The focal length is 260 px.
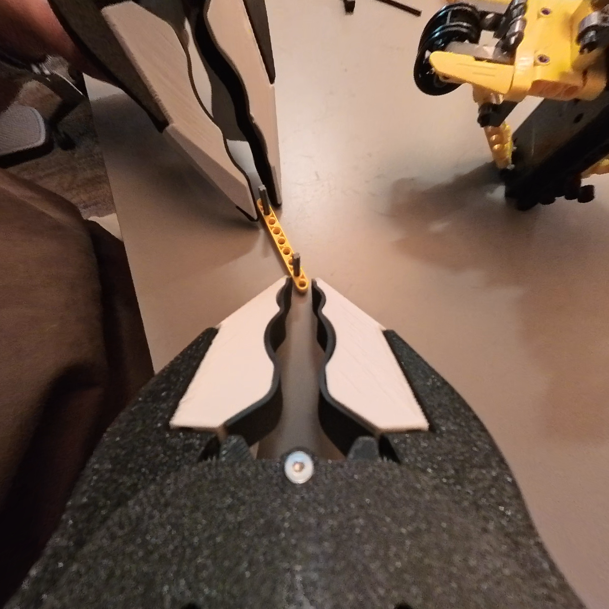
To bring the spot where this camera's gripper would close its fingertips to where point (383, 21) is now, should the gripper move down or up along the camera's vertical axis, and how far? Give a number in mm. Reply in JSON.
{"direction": "up", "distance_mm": 247}

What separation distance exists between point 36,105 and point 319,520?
186.3 centimetres

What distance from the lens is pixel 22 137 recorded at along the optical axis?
281 mm

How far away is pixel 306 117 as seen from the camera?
204mm

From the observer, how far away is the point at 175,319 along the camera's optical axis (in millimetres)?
158

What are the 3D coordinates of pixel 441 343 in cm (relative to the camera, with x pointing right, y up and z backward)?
(8.3, -2.3, -15.6)

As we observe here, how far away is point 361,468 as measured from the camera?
0.05 m

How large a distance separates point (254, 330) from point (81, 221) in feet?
0.57

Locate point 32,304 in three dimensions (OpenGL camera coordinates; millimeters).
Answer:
(-132, 0, -124)

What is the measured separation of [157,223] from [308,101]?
0.15m

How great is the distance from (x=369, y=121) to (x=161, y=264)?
192 millimetres

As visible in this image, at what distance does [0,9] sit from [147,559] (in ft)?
0.77

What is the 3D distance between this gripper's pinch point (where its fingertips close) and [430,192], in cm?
11.8

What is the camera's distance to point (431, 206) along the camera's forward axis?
0.18 meters

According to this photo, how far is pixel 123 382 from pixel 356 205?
0.19m

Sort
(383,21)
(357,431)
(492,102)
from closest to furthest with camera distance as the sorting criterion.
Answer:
(357,431) → (492,102) → (383,21)

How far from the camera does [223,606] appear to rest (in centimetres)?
3.7

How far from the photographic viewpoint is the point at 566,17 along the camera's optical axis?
0.13 m

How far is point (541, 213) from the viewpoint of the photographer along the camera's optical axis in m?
0.18

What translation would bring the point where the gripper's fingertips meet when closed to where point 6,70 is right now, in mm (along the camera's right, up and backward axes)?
(-195, 139, -15)

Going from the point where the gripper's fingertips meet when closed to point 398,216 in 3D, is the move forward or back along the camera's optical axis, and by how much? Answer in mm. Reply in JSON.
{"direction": "forward", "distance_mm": 27}

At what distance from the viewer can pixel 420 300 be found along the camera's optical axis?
0.16 m

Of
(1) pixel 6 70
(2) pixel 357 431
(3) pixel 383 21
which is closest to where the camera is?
(2) pixel 357 431

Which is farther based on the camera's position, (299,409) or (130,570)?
(299,409)

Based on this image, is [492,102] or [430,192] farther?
[430,192]

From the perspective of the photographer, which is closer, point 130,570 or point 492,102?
point 130,570

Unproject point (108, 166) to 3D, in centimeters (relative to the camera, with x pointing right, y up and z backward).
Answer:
(-14.4, 10.2, -18.9)
